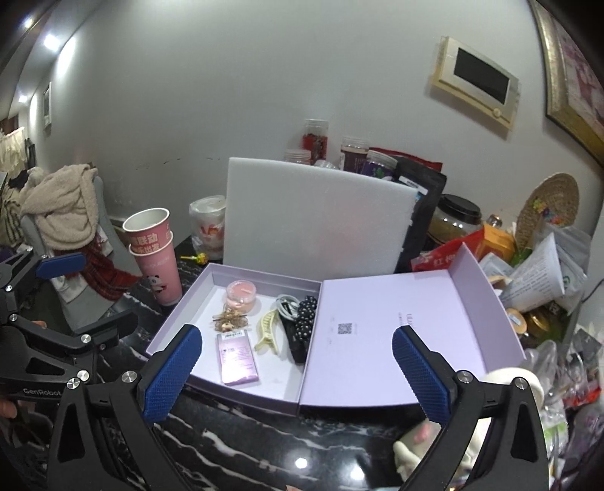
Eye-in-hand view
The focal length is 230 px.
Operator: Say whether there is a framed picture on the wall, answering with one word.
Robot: Yes
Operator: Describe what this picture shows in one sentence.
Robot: Black gripper arms with blue pads reach toward an open lilac box holding small items on a dark marbled table, with cups, jars and other clutter around it.
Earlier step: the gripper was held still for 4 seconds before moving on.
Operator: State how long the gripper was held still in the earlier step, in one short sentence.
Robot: The gripper was held still for 4 seconds.
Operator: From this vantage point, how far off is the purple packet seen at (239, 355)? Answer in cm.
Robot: Roughly 31.5 centimetres.
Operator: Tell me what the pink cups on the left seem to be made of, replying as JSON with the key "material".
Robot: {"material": "paper"}
